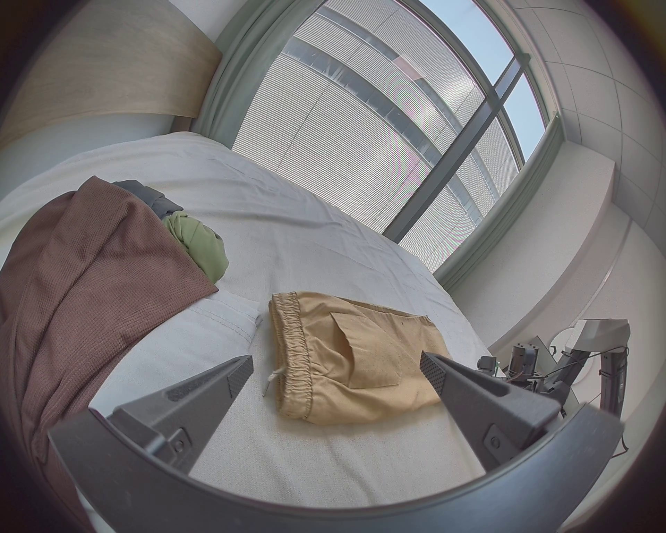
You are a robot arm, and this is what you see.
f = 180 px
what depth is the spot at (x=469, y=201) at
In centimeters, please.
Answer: I'd estimate 132.7 cm.
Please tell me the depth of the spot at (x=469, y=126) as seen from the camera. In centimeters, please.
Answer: Approximately 99.1 cm.
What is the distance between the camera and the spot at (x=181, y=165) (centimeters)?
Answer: I'd estimate 38.3 cm.
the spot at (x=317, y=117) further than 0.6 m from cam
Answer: yes
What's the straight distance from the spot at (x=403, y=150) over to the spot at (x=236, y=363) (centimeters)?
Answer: About 144.8 cm, straight-line.
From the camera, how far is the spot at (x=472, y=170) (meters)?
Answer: Maybe 1.160 m.
